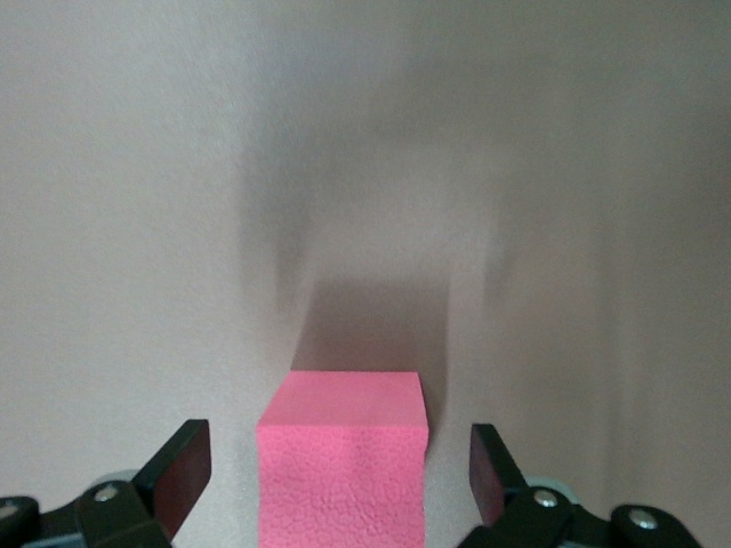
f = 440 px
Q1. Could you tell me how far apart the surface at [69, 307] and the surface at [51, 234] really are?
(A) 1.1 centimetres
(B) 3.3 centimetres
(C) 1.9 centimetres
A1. B

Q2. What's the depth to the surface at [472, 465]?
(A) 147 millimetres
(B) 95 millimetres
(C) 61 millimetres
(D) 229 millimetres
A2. A

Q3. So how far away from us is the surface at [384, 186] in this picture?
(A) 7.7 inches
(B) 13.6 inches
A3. A

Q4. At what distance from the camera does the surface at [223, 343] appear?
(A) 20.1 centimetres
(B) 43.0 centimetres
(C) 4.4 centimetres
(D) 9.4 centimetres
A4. A

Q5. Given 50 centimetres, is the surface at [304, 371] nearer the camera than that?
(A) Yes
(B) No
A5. A

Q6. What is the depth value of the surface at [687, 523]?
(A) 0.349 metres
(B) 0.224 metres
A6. B

